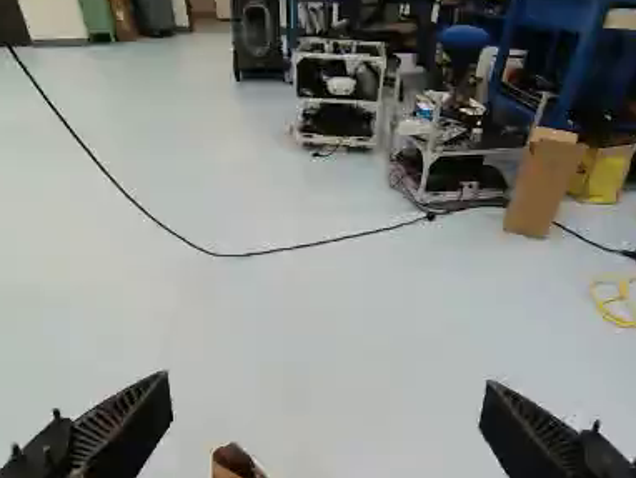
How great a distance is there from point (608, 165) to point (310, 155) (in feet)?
5.402

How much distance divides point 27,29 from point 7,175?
4.406 meters

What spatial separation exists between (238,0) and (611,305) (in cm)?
353.9

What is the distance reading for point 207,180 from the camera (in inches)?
92.04

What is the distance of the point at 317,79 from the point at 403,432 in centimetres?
219.9

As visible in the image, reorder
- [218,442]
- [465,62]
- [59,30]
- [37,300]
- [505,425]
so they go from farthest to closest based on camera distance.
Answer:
1. [59,30]
2. [465,62]
3. [37,300]
4. [218,442]
5. [505,425]

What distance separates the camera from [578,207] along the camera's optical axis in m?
2.124

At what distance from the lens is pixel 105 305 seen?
1.443 metres

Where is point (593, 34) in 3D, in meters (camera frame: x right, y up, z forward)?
(1.178, 0.865, 1.803)

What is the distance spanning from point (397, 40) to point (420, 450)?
150.23 inches

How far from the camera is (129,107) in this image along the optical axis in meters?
3.481

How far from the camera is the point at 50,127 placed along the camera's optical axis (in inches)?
120.38

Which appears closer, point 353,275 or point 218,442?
point 218,442

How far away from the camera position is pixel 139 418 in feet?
0.475

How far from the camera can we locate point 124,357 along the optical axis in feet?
4.067

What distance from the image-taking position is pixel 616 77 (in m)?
2.003

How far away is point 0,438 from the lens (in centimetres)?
99.4

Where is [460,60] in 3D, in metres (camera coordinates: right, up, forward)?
(0.967, 1.187, 2.879)

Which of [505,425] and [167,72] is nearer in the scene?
[505,425]

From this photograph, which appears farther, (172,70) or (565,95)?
(172,70)

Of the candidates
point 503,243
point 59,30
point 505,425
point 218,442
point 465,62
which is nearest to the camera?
point 505,425

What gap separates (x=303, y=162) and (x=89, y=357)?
1.699 meters

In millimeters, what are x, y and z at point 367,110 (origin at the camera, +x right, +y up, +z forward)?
(324, 820, 2749)
